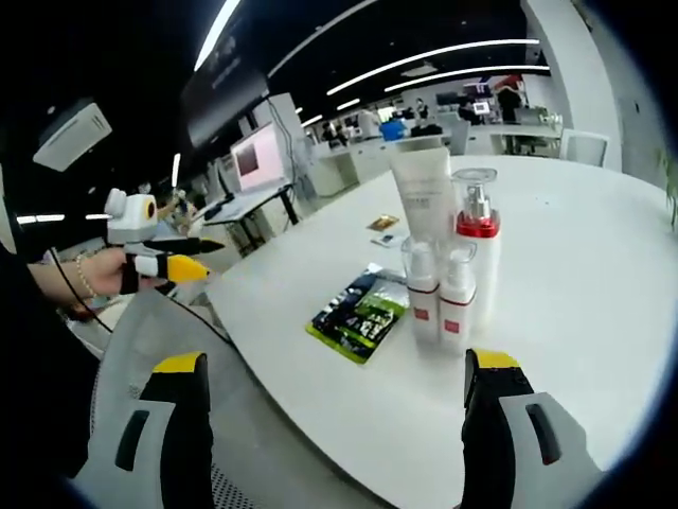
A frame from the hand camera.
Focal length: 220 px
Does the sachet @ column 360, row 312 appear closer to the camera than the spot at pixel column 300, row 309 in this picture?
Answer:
yes
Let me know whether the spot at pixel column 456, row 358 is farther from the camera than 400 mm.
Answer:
no
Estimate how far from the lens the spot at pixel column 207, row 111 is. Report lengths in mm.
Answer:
673 mm
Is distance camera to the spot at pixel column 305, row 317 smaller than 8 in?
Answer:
no
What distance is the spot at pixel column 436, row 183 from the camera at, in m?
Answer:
0.173 m
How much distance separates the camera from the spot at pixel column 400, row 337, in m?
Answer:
0.243 m
